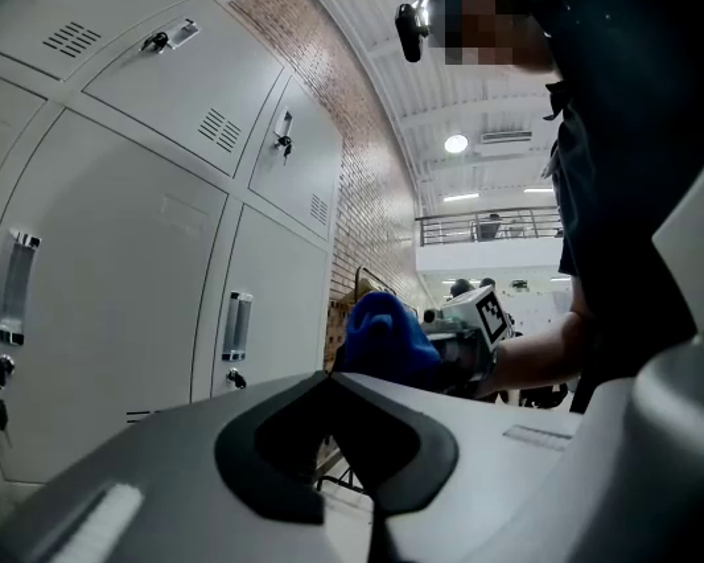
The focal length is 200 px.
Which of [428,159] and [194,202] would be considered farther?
[428,159]

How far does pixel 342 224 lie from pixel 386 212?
54.24 inches

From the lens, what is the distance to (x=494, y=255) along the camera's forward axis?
4.04 meters

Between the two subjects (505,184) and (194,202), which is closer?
(194,202)

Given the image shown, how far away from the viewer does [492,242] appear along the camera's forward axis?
161.65 inches

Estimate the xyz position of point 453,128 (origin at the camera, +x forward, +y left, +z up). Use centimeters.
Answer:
(349.5, -227.7, 325.2)

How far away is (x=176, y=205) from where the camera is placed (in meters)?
0.19

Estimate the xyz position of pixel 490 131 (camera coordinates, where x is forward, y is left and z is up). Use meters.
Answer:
(3.298, -3.087, 3.184)

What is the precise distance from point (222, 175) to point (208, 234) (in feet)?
0.34

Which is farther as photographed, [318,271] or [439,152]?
[439,152]

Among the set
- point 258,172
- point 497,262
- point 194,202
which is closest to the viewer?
point 194,202

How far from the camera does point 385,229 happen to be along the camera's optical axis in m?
2.79

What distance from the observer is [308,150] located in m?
0.46

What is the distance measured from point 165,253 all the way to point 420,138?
5.18m

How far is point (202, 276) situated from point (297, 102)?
1.731ft

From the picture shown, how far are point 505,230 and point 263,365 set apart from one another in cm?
549.9

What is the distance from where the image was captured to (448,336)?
0.20 metres

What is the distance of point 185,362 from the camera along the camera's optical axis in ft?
0.64

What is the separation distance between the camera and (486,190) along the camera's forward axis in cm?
449.4

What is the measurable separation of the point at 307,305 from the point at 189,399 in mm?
287

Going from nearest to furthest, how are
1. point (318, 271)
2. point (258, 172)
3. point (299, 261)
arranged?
point (258, 172) < point (299, 261) < point (318, 271)

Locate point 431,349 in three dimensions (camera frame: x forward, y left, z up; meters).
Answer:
(0.168, -0.070, -0.060)

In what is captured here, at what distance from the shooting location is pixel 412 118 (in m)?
3.50
